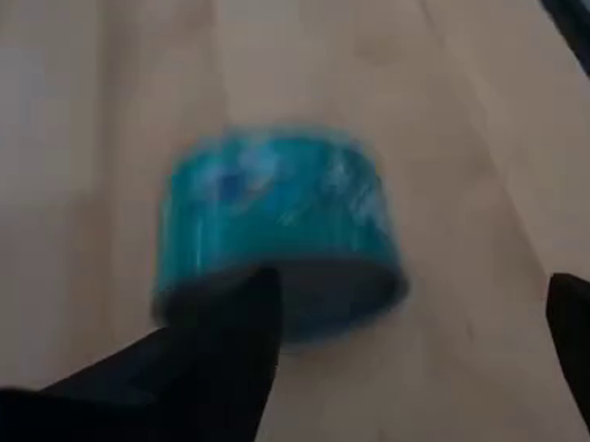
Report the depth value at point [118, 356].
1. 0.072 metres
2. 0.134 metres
1.
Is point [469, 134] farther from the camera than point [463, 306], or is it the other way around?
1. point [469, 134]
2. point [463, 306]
1.
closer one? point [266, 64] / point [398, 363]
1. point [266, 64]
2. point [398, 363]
2.
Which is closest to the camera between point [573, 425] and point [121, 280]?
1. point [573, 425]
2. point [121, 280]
1.
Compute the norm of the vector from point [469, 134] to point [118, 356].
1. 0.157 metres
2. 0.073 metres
1.
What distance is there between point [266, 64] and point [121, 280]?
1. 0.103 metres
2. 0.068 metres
1.
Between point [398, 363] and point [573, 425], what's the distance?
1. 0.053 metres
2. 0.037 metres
1.
